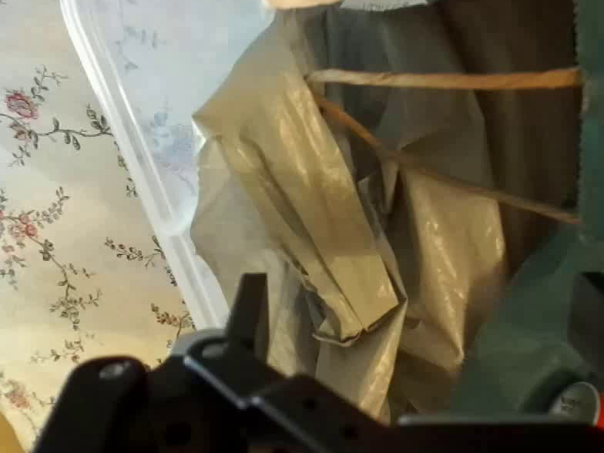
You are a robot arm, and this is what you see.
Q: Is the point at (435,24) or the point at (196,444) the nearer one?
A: The point at (196,444)
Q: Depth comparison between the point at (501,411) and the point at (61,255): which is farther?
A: The point at (61,255)
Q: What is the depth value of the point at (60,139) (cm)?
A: 49.6 centimetres
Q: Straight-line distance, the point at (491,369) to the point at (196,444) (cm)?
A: 16.4 centimetres
